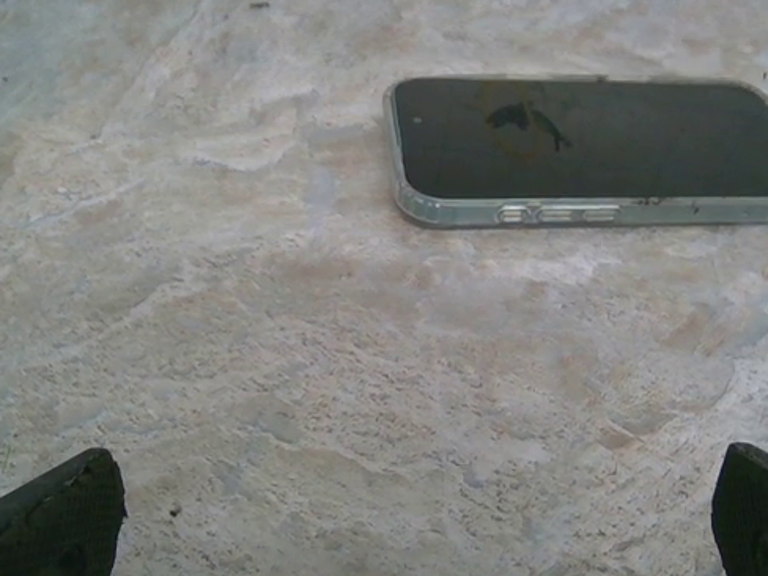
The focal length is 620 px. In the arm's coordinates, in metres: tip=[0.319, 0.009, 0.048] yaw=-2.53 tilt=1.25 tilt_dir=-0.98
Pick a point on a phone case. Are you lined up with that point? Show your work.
Phone case: pixel (430, 211)
Going straight down, the gripper lands at: (404, 575)
Offset right in the picture ≈ 0.008 m
Offset up in the picture ≈ 0.103 m
Picture right, in the arm's axes = (cos(yaw), sin(yaw)) = (cos(-2.53), sin(-2.53)) = (-0.819, -0.574)
Picture up, in the arm's axes = (-sin(yaw), cos(yaw)) = (0.574, -0.819)
Move = offset right × picture right + offset up × picture up = 0.008 × (-0.819, -0.574) + 0.103 × (0.574, -0.819) = (0.053, -0.089) m
Target = tip + move = (0.319, 0.009) + (0.053, -0.089) = (0.372, -0.080) m
Distance to move = √(0.053² + (-0.089)²) = 0.104 m
Lined up (within 0.02 m)? 0.104 ≥ 0.02, so no
